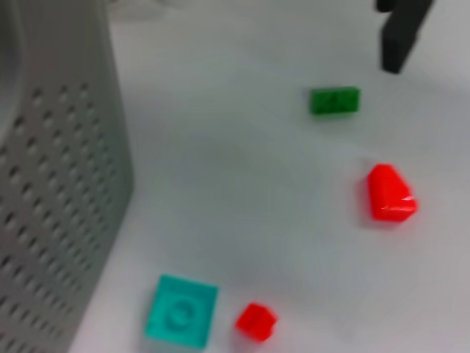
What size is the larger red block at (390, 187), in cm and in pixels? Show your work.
Physical size: about 3.5 cm
Opposite edges: (386, 164), (396, 221)
Apparent size = sqrt((396 - 386)^2 + (221 - 164)^2) = 58 px
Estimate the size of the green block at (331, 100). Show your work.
Physical size: about 3.3 cm
Opposite edges: (310, 102), (359, 99)
Apparent size = sqrt((359 - 310)^2 + (102 - 99)^2) = 49 px
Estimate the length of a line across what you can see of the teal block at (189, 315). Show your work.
Physical size: about 3.3 cm
Opposite edges: (149, 307), (211, 320)
Apparent size = sqrt((211 - 149)^2 + (320 - 307)^2) = 63 px
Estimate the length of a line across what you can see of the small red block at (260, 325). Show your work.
Physical size: about 1.9 cm
Opposite edges: (242, 312), (272, 333)
Apparent size = sqrt((272 - 242)^2 + (333 - 312)^2) = 37 px
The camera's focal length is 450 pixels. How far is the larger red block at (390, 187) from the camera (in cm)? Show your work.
Depth = focal length * physical size / apparent size = 450 * 3.5 / 58 = 27.2 cm
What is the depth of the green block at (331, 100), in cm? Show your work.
Depth = focal length * physical size / apparent size = 450 * 3.3 / 49 = 30.3 cm
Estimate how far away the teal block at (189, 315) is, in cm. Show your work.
Depth = focal length * physical size / apparent size = 450 * 3.3 / 63 = 23.6 cm
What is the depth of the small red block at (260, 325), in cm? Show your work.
Depth = focal length * physical size / apparent size = 450 * 1.9 / 37 = 23.1 cm
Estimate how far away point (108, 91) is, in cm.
17.7
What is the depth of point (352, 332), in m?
0.24
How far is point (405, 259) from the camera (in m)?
0.26
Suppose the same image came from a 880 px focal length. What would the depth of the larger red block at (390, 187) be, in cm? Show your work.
Depth = focal length * physical size / apparent size = 880 * 3.5 / 58 = 53.1 cm
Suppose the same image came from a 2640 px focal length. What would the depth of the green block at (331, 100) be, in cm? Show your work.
Depth = focal length * physical size / apparent size = 2640 * 3.3 / 49 = 177.8 cm
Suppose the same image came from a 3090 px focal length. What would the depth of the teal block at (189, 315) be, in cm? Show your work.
Depth = focal length * physical size / apparent size = 3090 * 3.3 / 63 = 161.9 cm
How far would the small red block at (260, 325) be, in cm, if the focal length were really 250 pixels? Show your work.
Depth = focal length * physical size / apparent size = 250 * 1.9 / 37 = 12.8 cm
